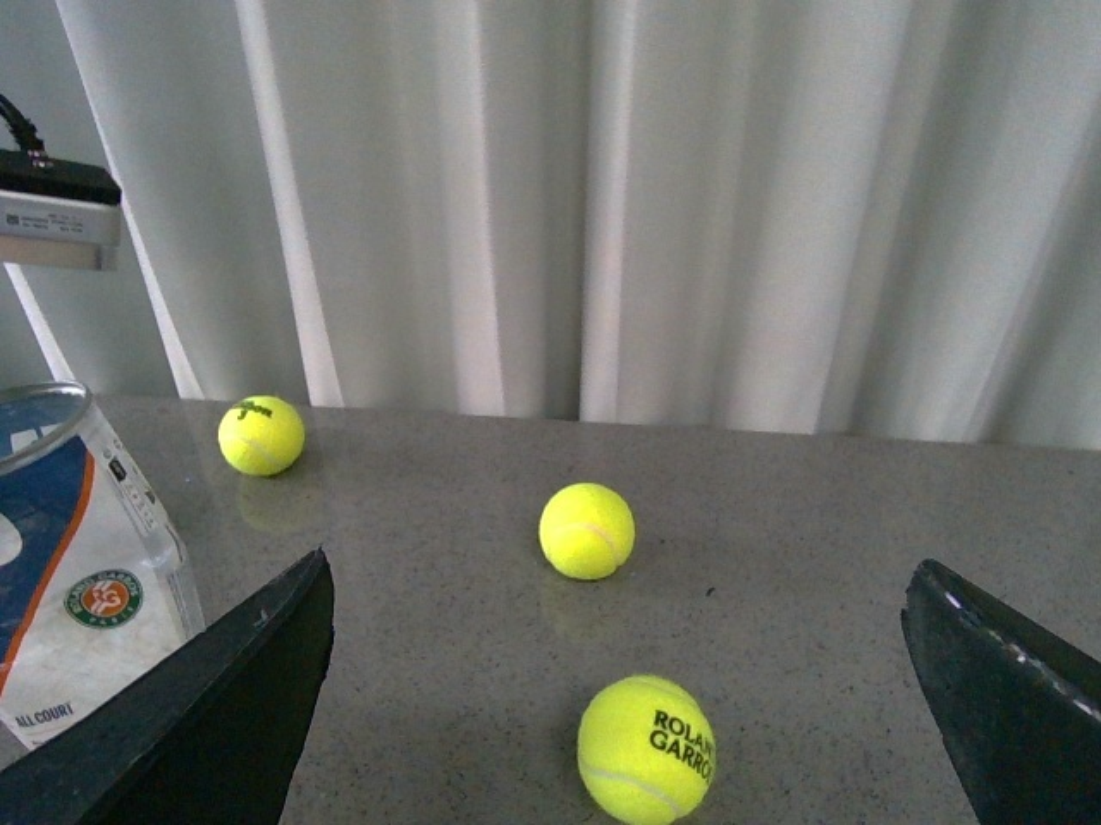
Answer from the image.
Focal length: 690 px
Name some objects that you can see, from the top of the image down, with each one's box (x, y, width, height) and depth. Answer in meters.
- yellow tennis ball: [218, 395, 86, 81], 0.575 m
- yellow tennis ball: [538, 483, 97, 98], 0.464 m
- yellow tennis ball: [578, 675, 138, 150], 0.317 m

